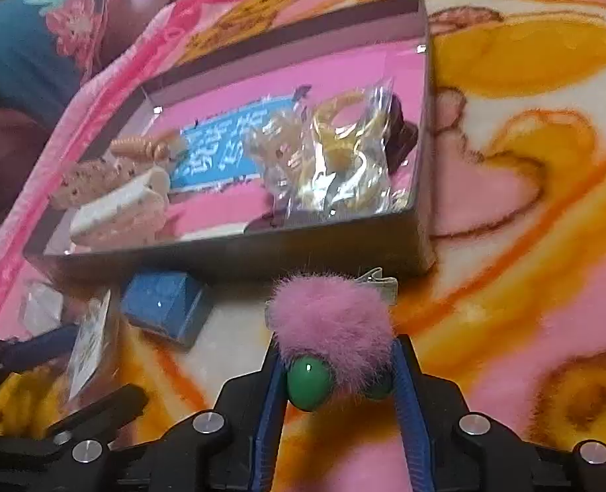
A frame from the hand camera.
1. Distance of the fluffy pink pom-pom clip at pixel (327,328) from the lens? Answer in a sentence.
It's roughly 0.108 m from the lens.
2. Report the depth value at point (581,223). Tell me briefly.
0.139 m.
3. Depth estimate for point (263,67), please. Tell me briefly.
Close to 0.343 m.
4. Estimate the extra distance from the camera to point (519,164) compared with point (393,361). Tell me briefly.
Looks like 0.065 m.
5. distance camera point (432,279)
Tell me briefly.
Roughly 0.159 m from the viewpoint.
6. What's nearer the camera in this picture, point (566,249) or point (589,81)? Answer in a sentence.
Point (566,249) sits closer.
